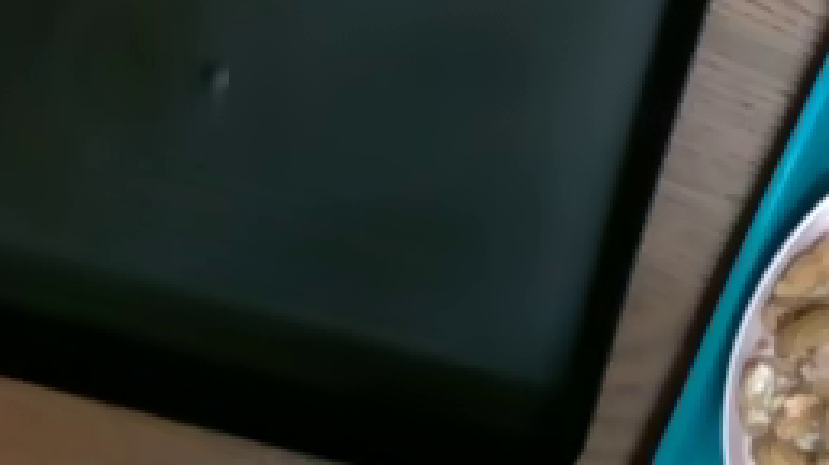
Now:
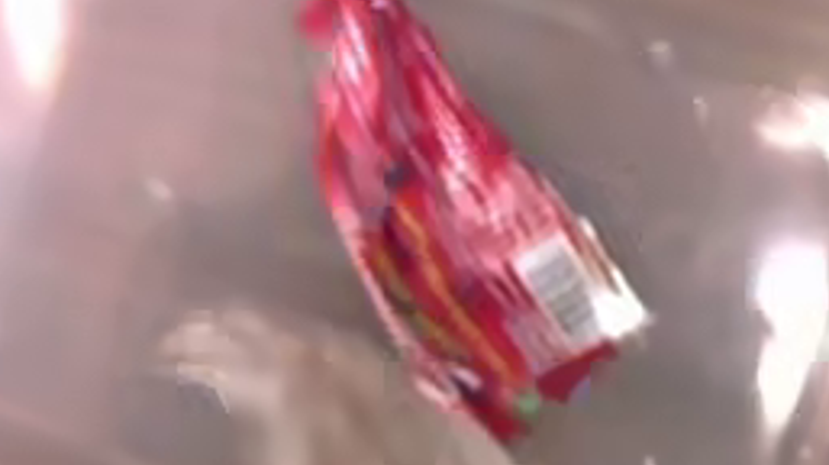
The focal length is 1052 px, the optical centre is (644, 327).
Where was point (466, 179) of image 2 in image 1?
out of view
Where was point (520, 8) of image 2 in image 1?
out of view
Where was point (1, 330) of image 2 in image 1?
out of view
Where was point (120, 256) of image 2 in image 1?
out of view
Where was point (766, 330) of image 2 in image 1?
out of view
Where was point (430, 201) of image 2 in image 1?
out of view
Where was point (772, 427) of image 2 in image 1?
out of view
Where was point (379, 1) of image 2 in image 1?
out of view
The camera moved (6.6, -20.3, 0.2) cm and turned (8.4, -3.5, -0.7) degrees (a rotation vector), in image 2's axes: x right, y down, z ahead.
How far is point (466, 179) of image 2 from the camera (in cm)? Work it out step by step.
In image 1: out of view, so can't triangulate
Depth ~ 27.4 cm
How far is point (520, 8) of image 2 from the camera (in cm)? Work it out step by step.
In image 1: out of view, so can't triangulate
Depth ~ 30.4 cm
